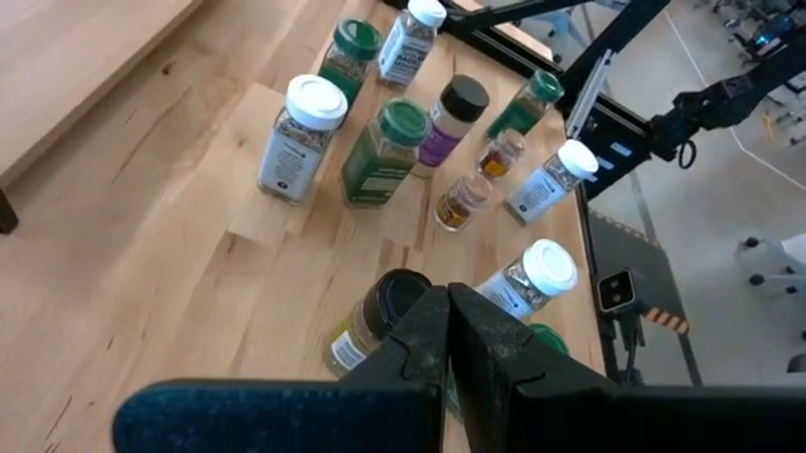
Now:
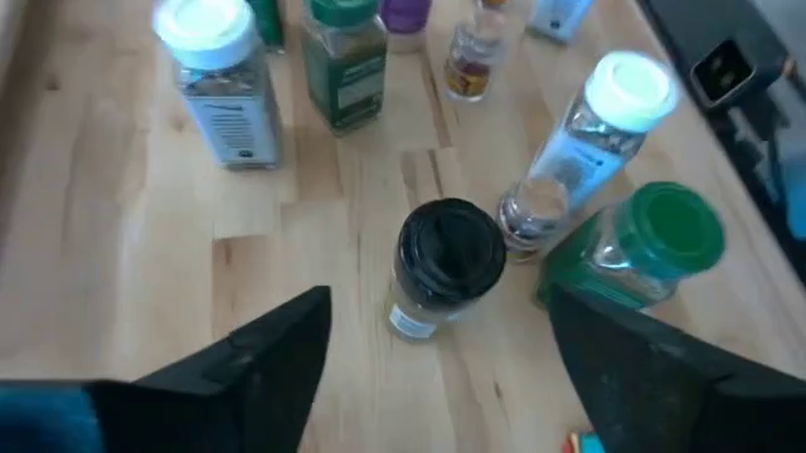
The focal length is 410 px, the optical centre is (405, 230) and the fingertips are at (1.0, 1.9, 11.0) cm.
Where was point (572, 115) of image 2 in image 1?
[510, 266]
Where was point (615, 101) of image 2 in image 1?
[538, 268]
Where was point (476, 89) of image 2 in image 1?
[454, 223]
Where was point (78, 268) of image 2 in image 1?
[116, 200]
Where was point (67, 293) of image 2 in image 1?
[98, 214]
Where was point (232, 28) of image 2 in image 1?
[331, 110]
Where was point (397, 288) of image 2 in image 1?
[357, 317]
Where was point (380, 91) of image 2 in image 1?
[392, 191]
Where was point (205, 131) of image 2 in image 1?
[267, 157]
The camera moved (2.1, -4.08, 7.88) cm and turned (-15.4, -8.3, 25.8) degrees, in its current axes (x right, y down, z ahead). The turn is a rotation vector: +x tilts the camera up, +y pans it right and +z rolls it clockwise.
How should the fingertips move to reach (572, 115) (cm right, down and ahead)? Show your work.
Same point in image 1: (510, 266)
Lens distortion: small, but the shift is too small to rely on once the turn is undone
Depth by eye: about 23.5 cm
Right of the camera: about 9.7 cm
Down from the camera: about -6.7 cm
Offset = (right, down, depth) - fingertips = (9.7, -6.7, 23.5) - (1.0, 1.9, 11.0) = (8.7, -8.6, 12.5) cm
If I closed now, would that point be between the fingertips? no
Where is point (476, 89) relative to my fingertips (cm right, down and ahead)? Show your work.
Same point in image 1: (454, 223)
Lens distortion: small, but the shift is too small to rely on once the turn is undone
Depth by eye: about 32.3 cm
Right of the camera = (x - centre x) * depth / focal length = (476 - 405) * 32.3 / 410 = 5.6 cm
Down from the camera = (y - centre y) * depth / focal length = (89 - 230) * 32.3 / 410 = -11.1 cm
Offset = (right, down, depth) - fingertips = (5.6, -11.1, 32.3) - (1.0, 1.9, 11.0) = (4.6, -13.0, 21.3) cm
If I closed now, would that point be between the fingertips? no
